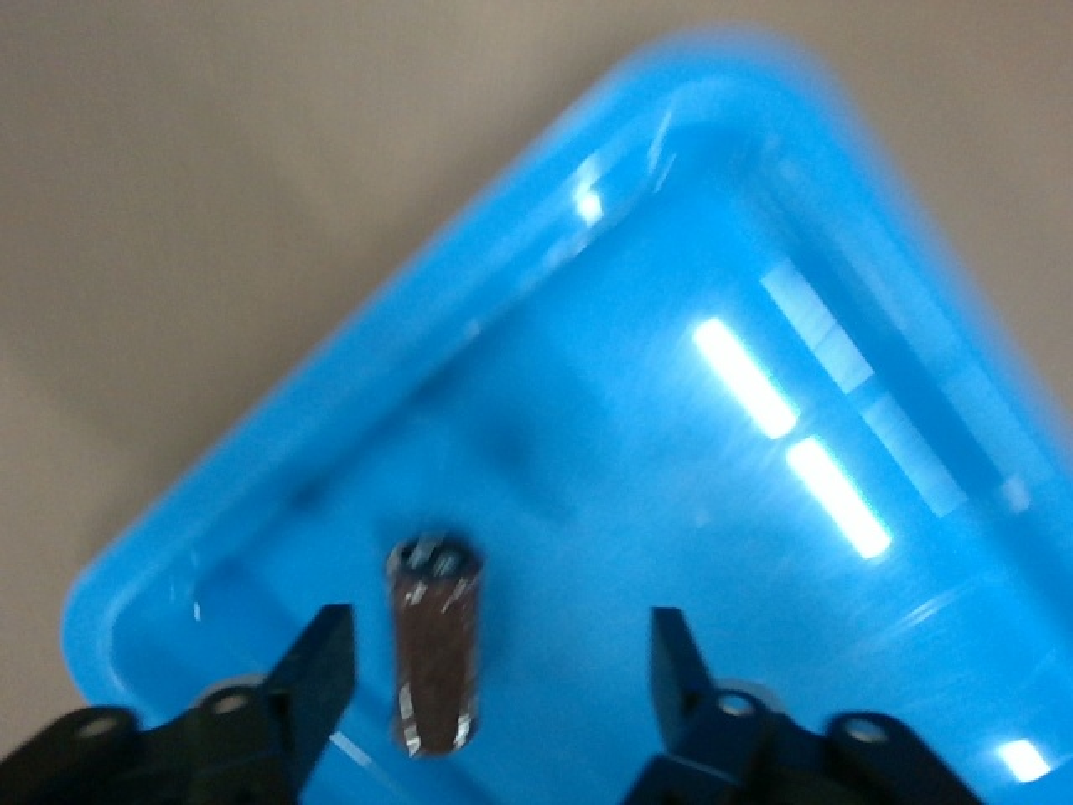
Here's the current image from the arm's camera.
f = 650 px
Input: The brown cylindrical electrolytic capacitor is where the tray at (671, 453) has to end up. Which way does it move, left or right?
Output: Left.
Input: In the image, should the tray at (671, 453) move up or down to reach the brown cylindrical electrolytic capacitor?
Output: Down.
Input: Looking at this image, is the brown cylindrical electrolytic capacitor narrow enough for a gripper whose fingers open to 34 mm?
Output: Yep.
